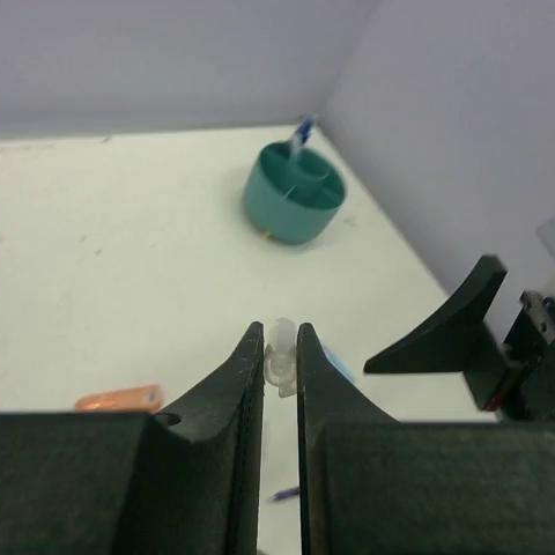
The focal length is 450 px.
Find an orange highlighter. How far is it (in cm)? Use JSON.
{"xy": [147, 398], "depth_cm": 48.2}
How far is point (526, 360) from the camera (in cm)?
28.1
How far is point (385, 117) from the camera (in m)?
0.89
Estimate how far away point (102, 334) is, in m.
0.52
